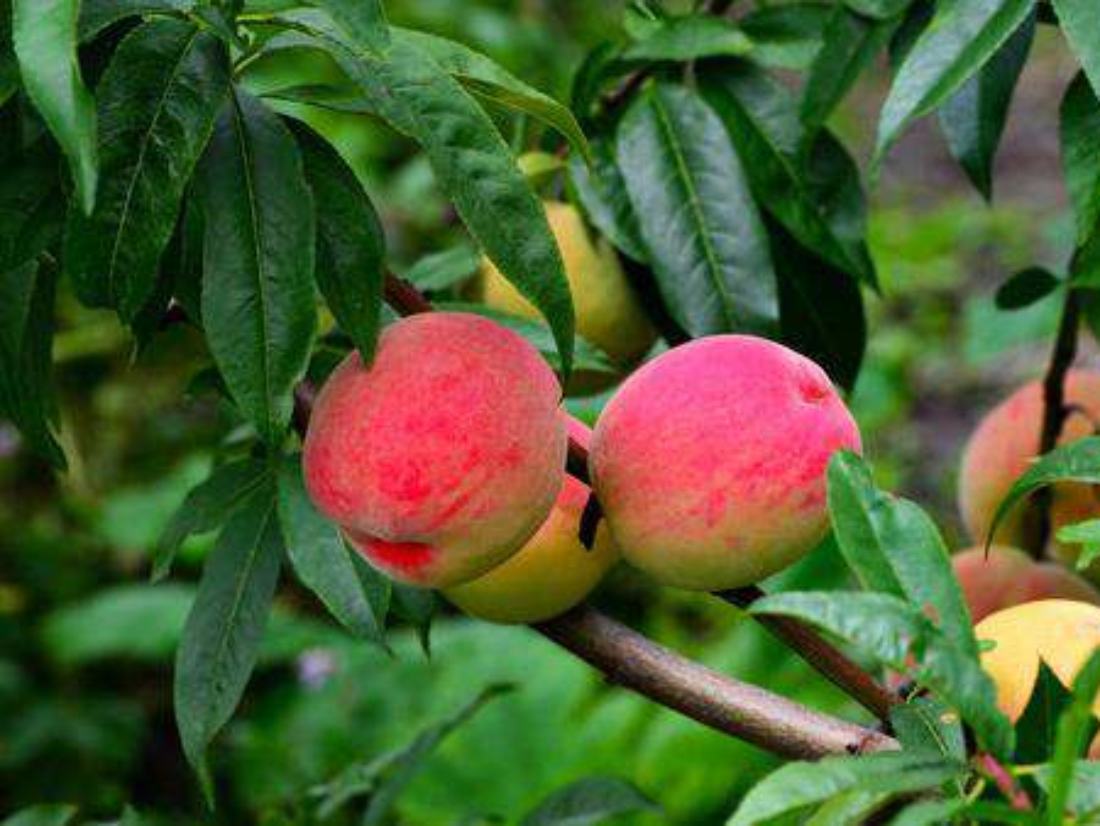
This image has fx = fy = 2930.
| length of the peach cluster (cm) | 14.4 |
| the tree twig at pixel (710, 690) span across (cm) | 1.4 |
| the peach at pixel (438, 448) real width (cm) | 6.6 |
